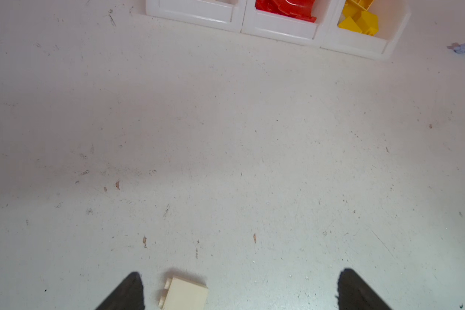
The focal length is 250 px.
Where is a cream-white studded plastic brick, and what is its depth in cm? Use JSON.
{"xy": [182, 303], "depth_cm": 24.4}
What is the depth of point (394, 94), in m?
0.414
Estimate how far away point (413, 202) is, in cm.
36.8
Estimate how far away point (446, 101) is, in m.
0.445
